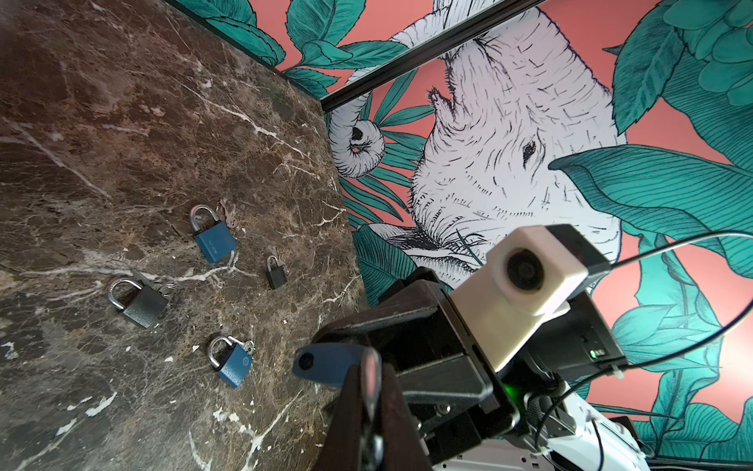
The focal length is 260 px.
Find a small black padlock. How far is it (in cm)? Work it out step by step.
Location: (275, 273)
Edge pixels: (277, 258), (277, 288)
Apparent size = 288 − 258 = 30 px
Actual size ≈ 4.8 cm
Distance = focal length × actual size ÷ apparent size = 260 × 4.8 ÷ 30 = 41.6 cm
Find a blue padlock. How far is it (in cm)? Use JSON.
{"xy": [215, 241], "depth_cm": 34.9}
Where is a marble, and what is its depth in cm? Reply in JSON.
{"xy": [147, 123], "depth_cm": 32.1}
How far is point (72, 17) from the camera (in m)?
0.276
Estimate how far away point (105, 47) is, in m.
0.298
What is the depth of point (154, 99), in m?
0.334
